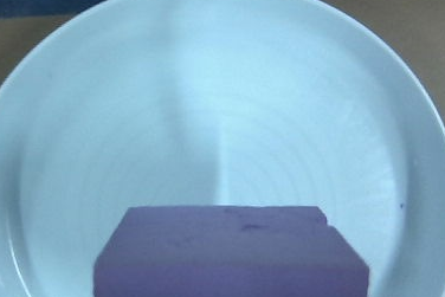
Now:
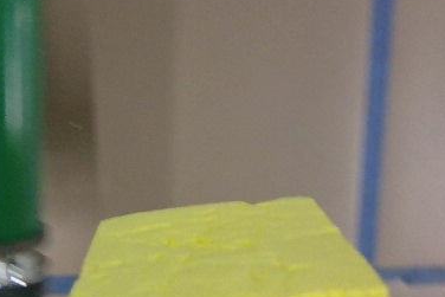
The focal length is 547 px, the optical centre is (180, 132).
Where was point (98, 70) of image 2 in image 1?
out of view
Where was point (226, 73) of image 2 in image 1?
out of view
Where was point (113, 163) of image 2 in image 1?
out of view
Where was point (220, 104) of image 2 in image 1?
out of view
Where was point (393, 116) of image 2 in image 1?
out of view
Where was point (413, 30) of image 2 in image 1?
out of view
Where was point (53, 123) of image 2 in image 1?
out of view
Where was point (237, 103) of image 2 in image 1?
out of view
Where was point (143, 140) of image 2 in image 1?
out of view
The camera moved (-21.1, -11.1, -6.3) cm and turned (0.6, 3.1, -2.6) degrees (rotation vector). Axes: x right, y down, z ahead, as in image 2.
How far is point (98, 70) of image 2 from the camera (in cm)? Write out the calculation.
Match in image 1: out of view, so can't triangulate
Estimated depth ≈ 24.5 cm
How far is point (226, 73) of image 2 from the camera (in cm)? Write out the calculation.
Match in image 1: out of view, so can't triangulate
Estimated depth ≈ 24.7 cm
